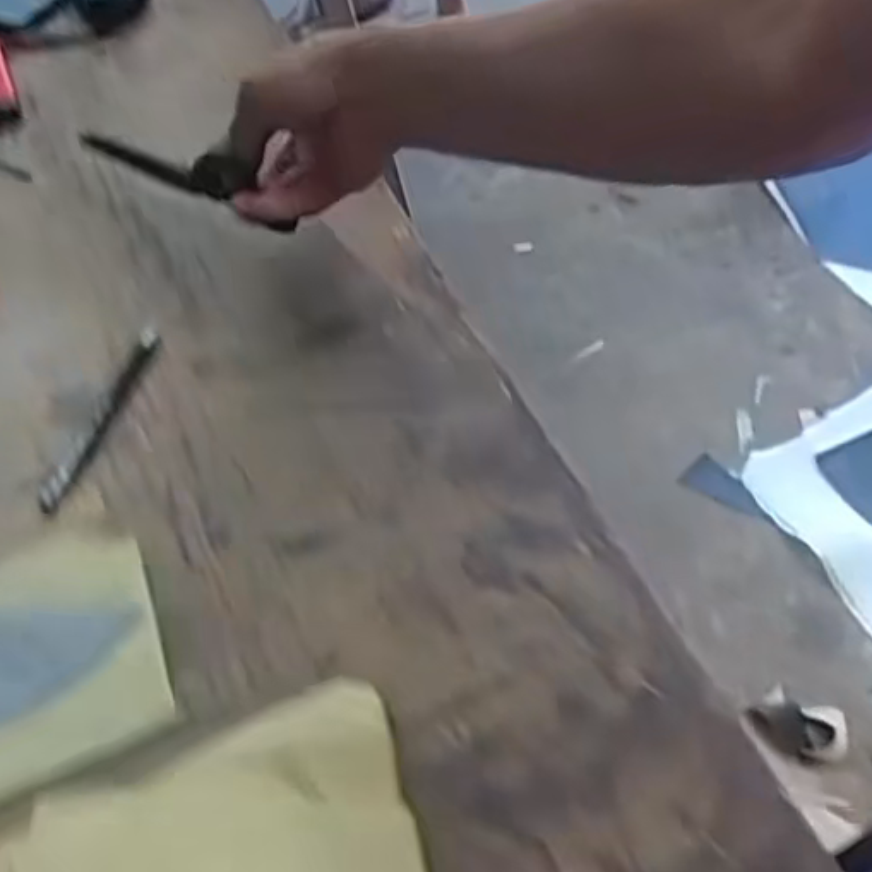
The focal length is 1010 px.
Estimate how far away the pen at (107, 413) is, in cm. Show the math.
Opposite edges: (158, 334), (41, 515)
Physical size parallel to the image plane ≈ 12.8 cm
Apparent size = sqrt((158 - 41)^2 + (515 - 334)^2) = 216 px
Distance from the camera = focal length * physical size / apparent size = 1010 * 12.8 / 216 = 59.9 cm
